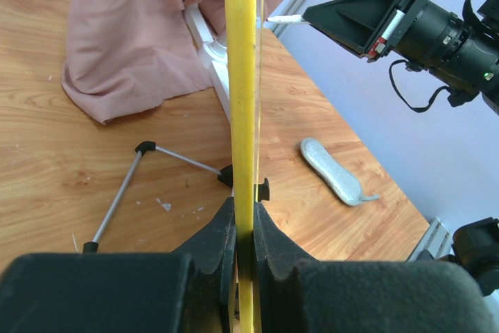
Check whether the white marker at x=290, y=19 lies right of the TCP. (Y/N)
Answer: Y
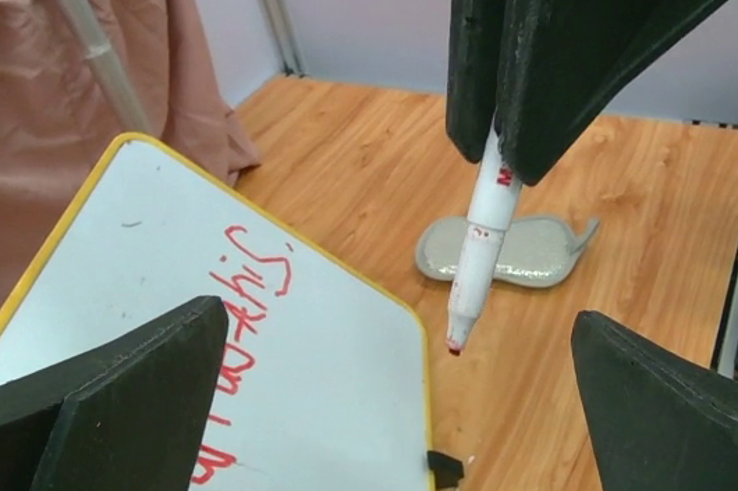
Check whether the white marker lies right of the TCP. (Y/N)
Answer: Y
